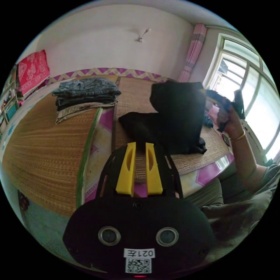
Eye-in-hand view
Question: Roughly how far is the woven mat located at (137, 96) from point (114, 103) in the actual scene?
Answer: around 27.7 centimetres

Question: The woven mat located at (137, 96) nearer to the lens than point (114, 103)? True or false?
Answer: false

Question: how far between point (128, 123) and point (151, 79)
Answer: around 184.1 centimetres

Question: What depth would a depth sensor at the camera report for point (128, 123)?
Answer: around 35.5 centimetres

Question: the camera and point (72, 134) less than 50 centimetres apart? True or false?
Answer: true

